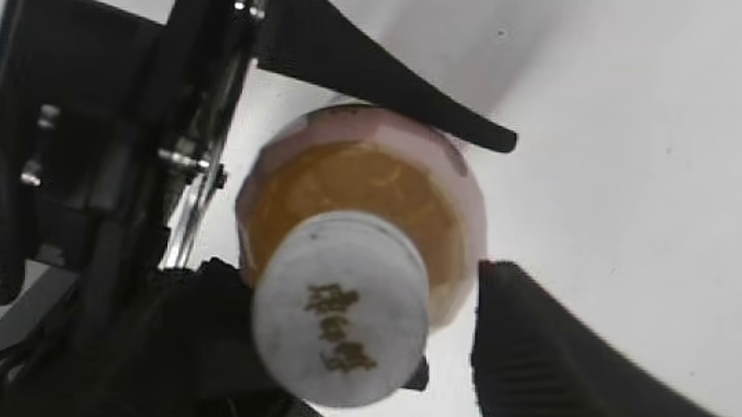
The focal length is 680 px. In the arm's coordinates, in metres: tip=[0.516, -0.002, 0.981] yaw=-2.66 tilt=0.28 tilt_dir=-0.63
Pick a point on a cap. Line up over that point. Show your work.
Cap: pixel (341, 308)
Spot straight below the gripper: (337, 317)
Error right in the image ~ 0.002 m
Error up in the image ~ 0.006 m
Image right, in the arm's axes = (cos(yaw), sin(yaw)) = (cos(-2.66), sin(-2.66)) = (-0.886, -0.463)
Image up, in the arm's axes = (-sin(yaw), cos(yaw)) = (0.463, -0.886)
Move = error right * image right + error up * image up = 0.002 * (-0.886, -0.463) + 0.006 * (0.463, -0.886) = (0.001, -0.006) m
New position = tip + move = (0.516, -0.002) + (0.001, -0.006) = (0.517, -0.008) m
Length of the move = sqrt(0.001**2 + (-0.006)**2) = 0.006 m
Lined up before moving (within 0.02 m)? 0.006 < 0.02, so yes
